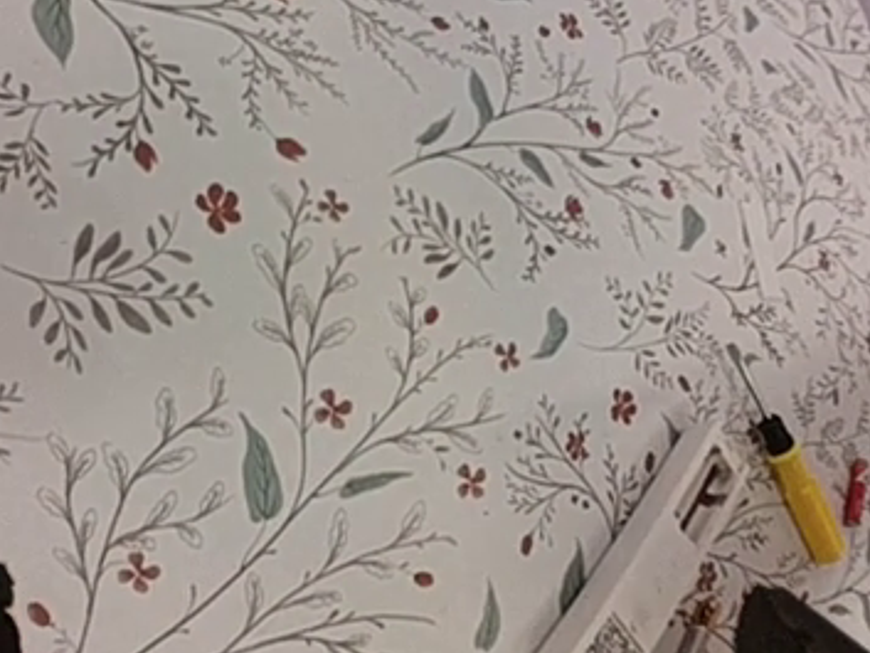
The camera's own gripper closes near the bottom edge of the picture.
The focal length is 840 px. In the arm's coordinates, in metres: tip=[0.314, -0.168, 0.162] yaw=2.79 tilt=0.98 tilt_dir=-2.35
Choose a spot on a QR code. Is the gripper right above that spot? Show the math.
QR code: pixel (614, 651)
Going straight down, the gripper lands at: (85, 588)
Gap right in the picture ≈ 0.191 m
Gap up in the picture ≈ -0.027 m
Picture right, in the arm's axes = (cos(yaw), sin(yaw)) = (cos(2.79), sin(2.79)) = (-0.939, 0.344)
Picture up, in the arm's axes = (-sin(yaw), cos(yaw)) = (-0.344, -0.939)
Move = gap right × picture right + gap up × picture up = 0.191 × (-0.939, 0.344) + (-0.027) × (-0.344, -0.939) = (-0.170, 0.091) m
New position = tip + move = (0.314, -0.168) + (-0.170, 0.091) = (0.144, -0.077) m
Length of the move = √((-0.170)² + 0.091²) = 0.193 m
Lined up (within 0.02 m)? 0.193 ≥ 0.02, so no
